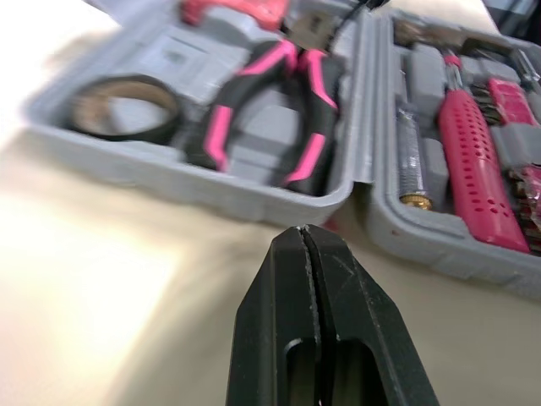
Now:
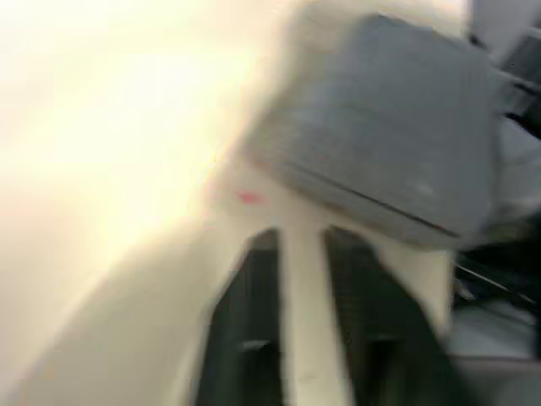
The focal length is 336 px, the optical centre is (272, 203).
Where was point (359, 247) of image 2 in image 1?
on the gripper
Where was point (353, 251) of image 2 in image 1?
on the gripper
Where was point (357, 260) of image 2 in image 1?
on the gripper
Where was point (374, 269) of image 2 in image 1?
on the gripper
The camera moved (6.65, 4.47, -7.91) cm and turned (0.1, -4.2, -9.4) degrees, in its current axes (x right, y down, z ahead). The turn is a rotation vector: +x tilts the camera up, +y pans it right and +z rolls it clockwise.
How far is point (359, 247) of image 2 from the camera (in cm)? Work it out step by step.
In image 1: it moves with the camera, so can't triangulate
Depth by eye ≈ 8.1 cm
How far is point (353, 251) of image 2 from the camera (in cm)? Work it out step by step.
In image 1: it moves with the camera, so can't triangulate
Depth by eye ≈ 7.8 cm
